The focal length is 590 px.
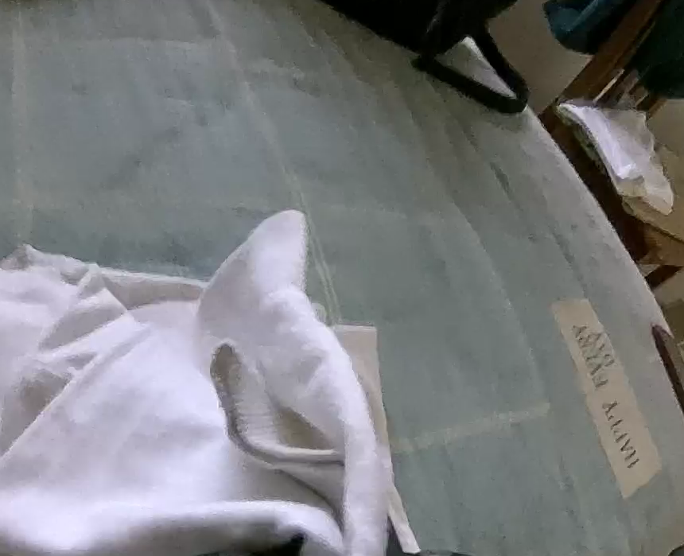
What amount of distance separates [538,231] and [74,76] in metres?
0.390

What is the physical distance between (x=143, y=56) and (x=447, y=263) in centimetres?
25.0

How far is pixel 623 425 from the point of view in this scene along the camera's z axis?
0.420 m

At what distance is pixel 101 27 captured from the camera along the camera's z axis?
0.371 meters

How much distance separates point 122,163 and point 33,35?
13.8 cm

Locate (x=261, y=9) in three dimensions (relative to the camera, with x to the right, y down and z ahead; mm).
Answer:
(-70, -243, 494)

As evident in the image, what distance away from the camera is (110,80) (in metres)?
0.338

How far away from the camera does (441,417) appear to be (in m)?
0.314

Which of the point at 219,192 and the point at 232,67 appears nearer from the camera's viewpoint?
the point at 219,192

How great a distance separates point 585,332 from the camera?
0.460m

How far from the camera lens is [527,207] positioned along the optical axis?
52.8cm

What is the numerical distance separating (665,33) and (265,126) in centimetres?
104.5

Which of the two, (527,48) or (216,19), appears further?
(527,48)

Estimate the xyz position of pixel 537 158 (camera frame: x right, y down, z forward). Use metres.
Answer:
(0.209, -0.135, 0.618)

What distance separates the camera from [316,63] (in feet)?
1.571

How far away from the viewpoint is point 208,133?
1.151 feet

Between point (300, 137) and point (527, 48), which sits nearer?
point (300, 137)

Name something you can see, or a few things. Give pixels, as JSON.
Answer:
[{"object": "white garment", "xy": [66, 409]}]
